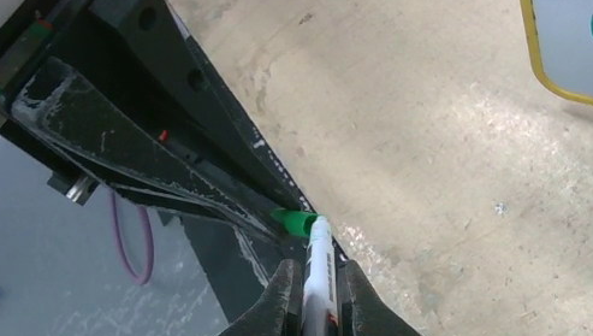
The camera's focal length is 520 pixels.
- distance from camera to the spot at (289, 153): 42 cm
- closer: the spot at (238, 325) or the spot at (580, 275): the spot at (238, 325)
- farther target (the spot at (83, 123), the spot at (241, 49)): the spot at (241, 49)
